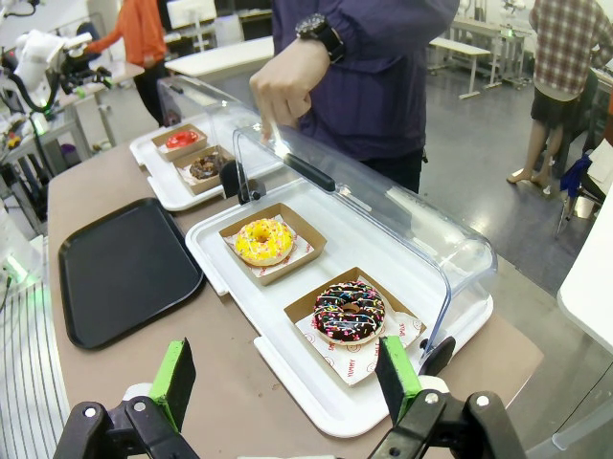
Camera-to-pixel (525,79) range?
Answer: Around 3.727 metres.
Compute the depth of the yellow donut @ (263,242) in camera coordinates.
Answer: It's 0.571 metres away.
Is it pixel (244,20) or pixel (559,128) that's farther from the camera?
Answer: Pixel (244,20).
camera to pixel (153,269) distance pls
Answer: It's 0.571 metres away.
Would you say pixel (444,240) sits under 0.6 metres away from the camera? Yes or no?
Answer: Yes.
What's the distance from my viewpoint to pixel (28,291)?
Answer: Close to 0.714 metres.
